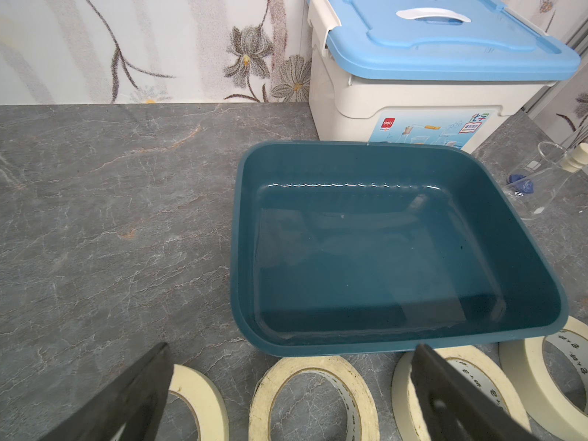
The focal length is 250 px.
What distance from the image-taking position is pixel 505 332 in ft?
0.777

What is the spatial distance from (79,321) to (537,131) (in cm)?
87.5

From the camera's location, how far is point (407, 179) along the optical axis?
407mm

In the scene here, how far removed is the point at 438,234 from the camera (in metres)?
0.369

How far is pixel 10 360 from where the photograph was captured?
23.6cm

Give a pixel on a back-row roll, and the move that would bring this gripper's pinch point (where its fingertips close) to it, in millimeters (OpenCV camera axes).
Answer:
(266, 390), offset (-23, 91, 123)

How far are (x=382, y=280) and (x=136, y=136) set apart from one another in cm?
44.0

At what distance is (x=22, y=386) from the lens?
0.228 m

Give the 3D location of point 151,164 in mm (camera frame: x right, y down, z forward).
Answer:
(-225, -84, 383)

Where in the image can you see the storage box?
(388,341)

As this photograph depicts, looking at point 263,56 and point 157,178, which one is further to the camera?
point 263,56

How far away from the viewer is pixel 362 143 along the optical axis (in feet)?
1.135

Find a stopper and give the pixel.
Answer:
(585, 154)

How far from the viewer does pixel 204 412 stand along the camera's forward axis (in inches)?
8.08

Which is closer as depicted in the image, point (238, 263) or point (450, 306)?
point (238, 263)

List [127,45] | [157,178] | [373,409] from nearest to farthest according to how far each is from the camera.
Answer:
[373,409] < [157,178] < [127,45]

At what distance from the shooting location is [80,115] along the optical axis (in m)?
0.420

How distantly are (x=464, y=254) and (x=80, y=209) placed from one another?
53.8 cm

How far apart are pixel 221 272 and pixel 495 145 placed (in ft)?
1.888

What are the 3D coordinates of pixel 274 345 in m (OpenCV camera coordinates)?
(-0.016, 0.098, 0.206)

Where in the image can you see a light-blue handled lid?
(426, 49)
